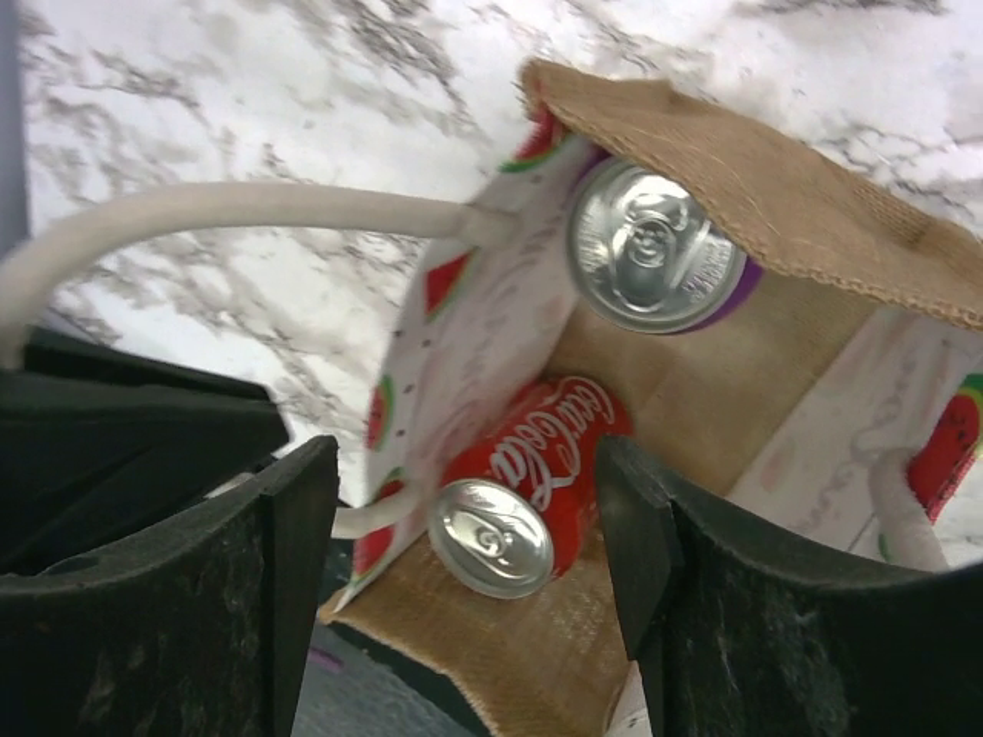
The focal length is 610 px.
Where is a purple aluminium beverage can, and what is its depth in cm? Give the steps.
Pixel: (656, 269)
Endpoints: (578, 187), (711, 321)
Apparent size = sqrt((711 - 578)^2 + (321 - 187)^2) = 189 px
Physical size: about 5.6 cm
Distance from the camera = focal length * physical size / apparent size = 610 * 5.6 / 189 = 18.1 cm
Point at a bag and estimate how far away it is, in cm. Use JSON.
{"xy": [538, 664], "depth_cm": 24.1}
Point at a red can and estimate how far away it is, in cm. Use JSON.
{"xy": [513, 513], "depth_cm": 22.8}
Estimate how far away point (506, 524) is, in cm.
23.1
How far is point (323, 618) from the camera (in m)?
0.23
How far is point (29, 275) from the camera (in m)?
0.12
